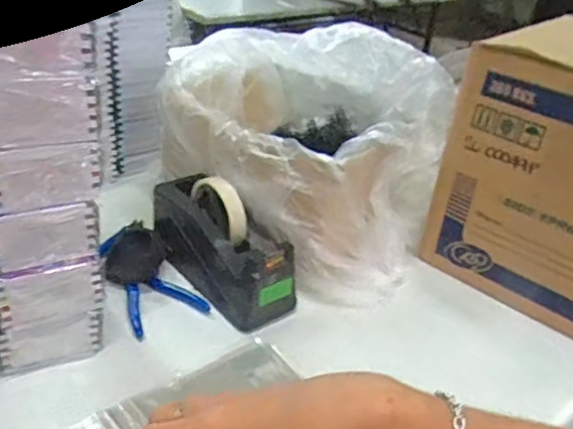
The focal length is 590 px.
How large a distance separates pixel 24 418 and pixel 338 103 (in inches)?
22.81

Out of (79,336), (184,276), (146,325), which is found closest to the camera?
(79,336)

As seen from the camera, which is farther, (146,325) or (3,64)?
(146,325)

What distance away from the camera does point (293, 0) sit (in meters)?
2.277

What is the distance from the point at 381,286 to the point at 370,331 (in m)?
0.059

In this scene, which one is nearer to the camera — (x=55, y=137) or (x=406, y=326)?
(x=55, y=137)

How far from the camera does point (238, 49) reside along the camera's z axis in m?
0.751

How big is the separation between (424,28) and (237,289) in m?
2.406

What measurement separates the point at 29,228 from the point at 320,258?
12.28 inches

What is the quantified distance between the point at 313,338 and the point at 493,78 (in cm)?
34.6

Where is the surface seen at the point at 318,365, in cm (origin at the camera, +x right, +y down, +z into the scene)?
(3.4, 16.1, 62.2)

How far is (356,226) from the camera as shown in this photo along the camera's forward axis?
68.7 centimetres

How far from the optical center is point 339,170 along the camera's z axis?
2.053ft

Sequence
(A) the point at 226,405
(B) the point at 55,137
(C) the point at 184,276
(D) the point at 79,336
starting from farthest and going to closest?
(C) the point at 184,276
(D) the point at 79,336
(B) the point at 55,137
(A) the point at 226,405

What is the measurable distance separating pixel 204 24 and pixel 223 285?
150.2 cm

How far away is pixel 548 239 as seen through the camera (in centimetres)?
64.0

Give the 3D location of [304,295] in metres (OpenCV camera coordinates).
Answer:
(0.021, 0.092, 0.668)

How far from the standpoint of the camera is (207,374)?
1.885ft

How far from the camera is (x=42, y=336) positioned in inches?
21.15

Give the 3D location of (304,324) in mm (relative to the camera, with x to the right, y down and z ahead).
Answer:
(20, 122, 649)

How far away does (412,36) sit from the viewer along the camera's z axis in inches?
108.77

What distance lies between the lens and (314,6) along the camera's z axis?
2284 mm

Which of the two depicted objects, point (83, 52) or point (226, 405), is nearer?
point (226, 405)
